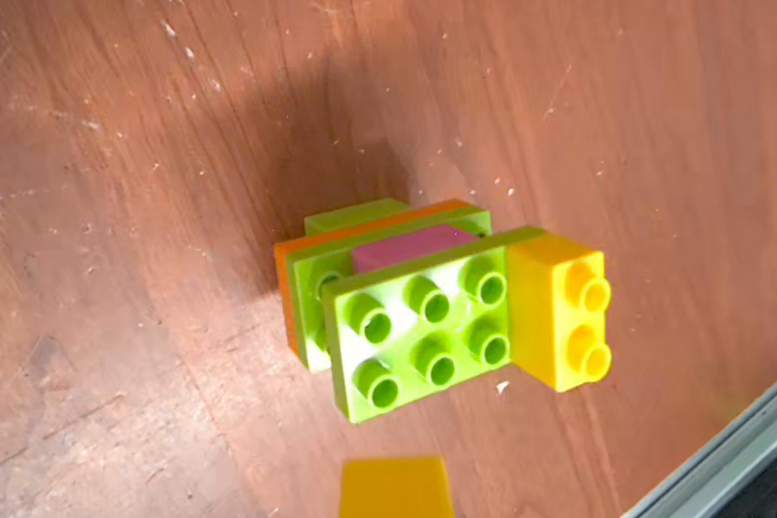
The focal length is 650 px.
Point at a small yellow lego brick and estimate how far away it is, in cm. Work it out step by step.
Location: (556, 282)
Edge pixels: (511, 314), (604, 310)
Size in pixels = √((604 - 511)² + (314 - 310)²) = 93 px
True size ≈ 2.4 cm
Depth = focal length · true size / size in pixels = 650 · 2.4 / 93 = 16.8 cm
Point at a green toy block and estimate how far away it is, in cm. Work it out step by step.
Location: (413, 319)
Edge pixels: (422, 257), (457, 383)
Size in pixels = √((457 - 422)² + (383 - 257)²) = 131 px
True size ≈ 3.2 cm
Depth = focal length · true size / size in pixels = 650 · 3.2 / 131 = 15.9 cm
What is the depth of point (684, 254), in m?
0.307
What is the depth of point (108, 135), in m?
0.186
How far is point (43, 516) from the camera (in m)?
0.199
